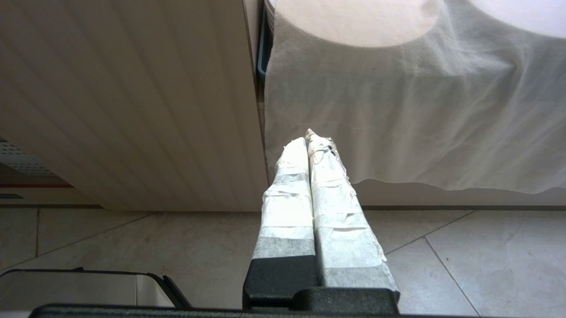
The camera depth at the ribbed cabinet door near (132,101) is 36.5 centimetres.
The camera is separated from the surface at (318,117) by 40.4 centimetres.
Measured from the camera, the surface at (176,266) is 66.5 centimetres away.
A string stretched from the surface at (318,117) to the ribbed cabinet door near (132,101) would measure 24.8 centimetres.
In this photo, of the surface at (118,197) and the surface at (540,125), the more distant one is the surface at (118,197).
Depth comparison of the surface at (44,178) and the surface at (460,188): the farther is the surface at (44,178).
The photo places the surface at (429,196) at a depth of 63.4 centimetres.
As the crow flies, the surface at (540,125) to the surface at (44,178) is 100.0 centimetres.
